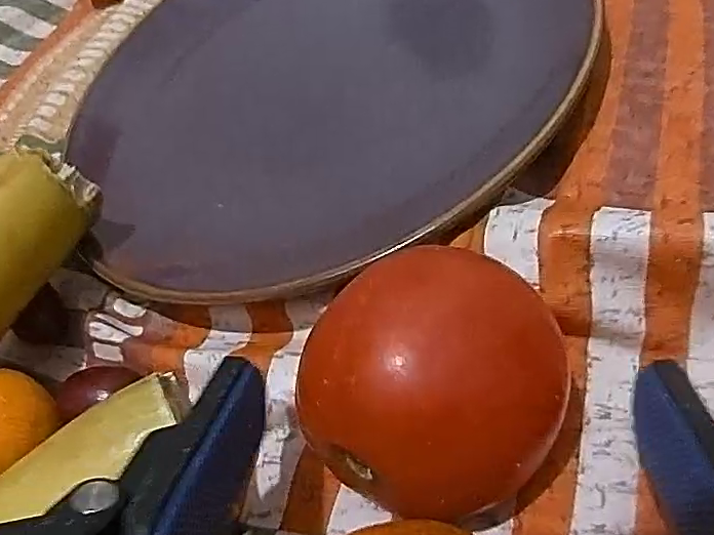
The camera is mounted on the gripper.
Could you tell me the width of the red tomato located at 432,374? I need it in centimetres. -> 4.3 cm.
